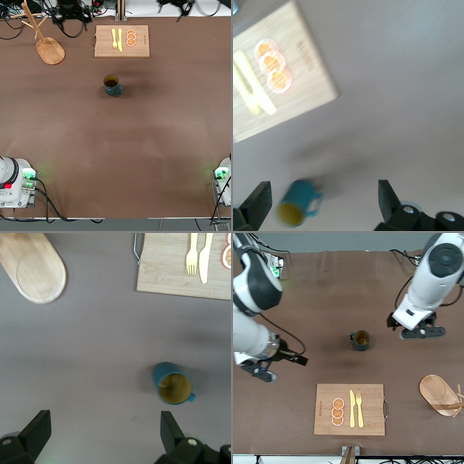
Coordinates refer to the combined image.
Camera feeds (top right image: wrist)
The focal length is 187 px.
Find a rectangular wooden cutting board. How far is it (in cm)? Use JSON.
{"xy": [313, 81], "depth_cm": 45.0}
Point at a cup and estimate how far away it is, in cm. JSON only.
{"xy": [296, 208], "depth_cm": 48.3}
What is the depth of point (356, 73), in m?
0.443
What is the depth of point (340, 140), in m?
0.499
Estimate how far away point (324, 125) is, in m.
0.495
